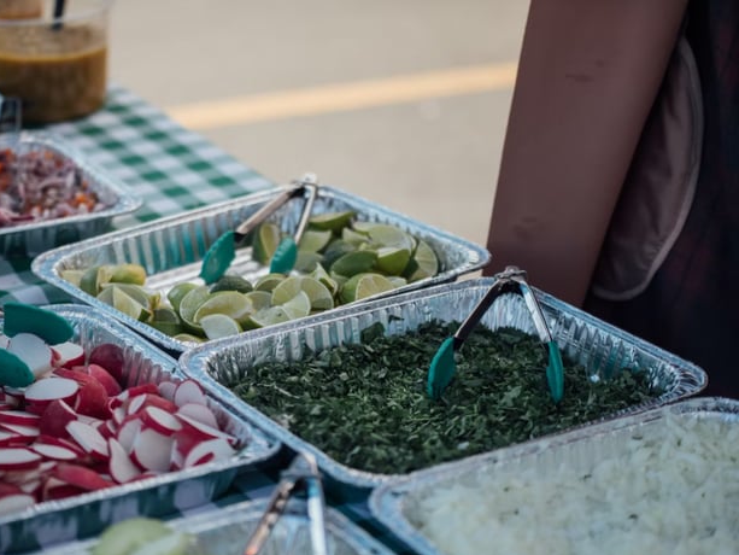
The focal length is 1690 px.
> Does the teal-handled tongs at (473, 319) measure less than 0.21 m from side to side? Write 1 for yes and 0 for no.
1
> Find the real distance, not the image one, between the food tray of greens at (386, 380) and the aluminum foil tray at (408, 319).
Approximately 0.12 m
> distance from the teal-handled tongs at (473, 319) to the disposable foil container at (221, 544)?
Approximately 0.32 m
